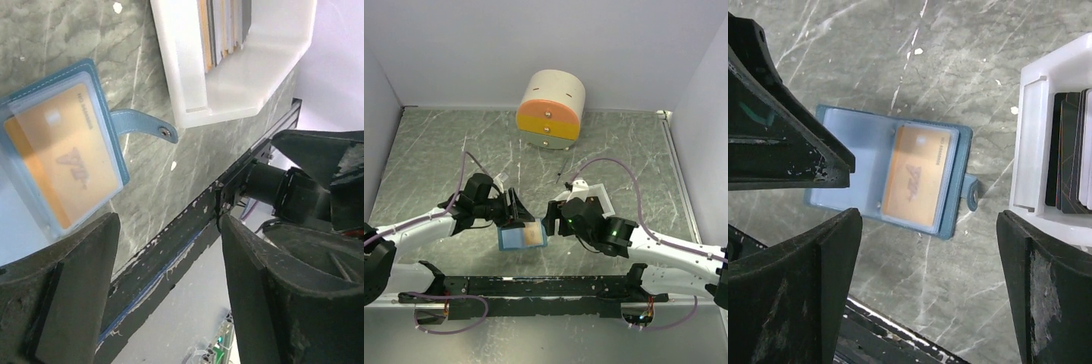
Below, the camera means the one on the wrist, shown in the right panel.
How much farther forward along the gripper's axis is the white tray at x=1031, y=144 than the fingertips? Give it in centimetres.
7.3 cm or so.
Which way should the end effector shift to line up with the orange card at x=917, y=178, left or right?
Left!
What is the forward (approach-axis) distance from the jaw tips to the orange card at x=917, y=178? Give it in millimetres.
92 mm ahead.
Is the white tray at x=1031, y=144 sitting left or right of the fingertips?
Confirmed: right.
